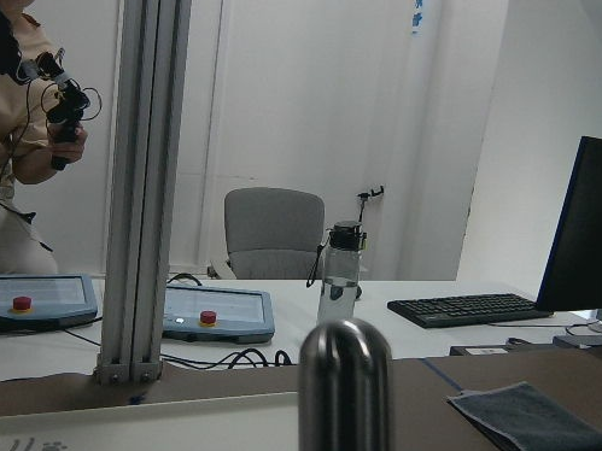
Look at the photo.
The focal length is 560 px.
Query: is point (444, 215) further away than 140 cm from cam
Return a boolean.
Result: true
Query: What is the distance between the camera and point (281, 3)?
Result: 256.3 cm
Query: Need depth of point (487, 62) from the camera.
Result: 227.5 cm
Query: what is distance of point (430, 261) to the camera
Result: 254.5 cm
